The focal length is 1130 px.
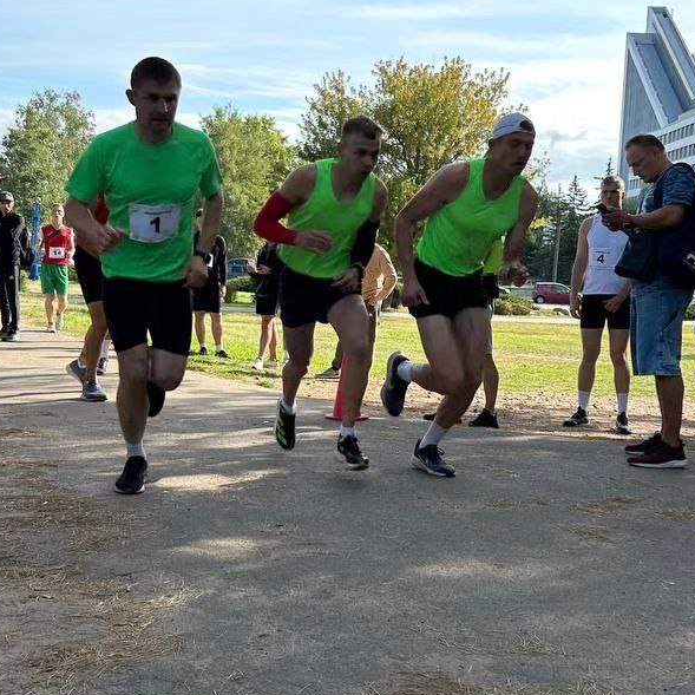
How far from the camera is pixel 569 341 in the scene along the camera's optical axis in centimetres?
2739

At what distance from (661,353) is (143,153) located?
3.57m

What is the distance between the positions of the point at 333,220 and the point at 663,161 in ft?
8.84

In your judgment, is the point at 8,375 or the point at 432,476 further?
the point at 8,375

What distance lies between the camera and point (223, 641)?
356cm

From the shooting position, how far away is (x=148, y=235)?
562cm

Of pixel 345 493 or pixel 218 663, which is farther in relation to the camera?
pixel 345 493

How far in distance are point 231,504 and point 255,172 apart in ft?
225

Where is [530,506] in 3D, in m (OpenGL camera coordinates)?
(0.93, -0.81, -5.75)

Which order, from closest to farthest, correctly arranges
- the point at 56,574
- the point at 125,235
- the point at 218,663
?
the point at 218,663
the point at 56,574
the point at 125,235

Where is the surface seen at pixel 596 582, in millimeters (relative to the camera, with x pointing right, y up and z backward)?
(970, -914, -4381)

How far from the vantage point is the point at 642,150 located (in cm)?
766

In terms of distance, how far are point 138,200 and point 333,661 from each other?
2980mm

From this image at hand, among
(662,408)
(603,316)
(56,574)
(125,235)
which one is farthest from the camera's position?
(603,316)

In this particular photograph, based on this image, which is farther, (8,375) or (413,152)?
(413,152)

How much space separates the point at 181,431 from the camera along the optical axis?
25.6 ft

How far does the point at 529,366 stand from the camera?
1817 centimetres

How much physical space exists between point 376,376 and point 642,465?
727 cm

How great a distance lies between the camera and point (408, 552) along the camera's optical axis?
4.73 m

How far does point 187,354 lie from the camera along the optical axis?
594cm

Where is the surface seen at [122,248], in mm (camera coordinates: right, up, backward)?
(-1135, 500, -5703)

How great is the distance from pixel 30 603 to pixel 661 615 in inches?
87.3

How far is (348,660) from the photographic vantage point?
3433 mm
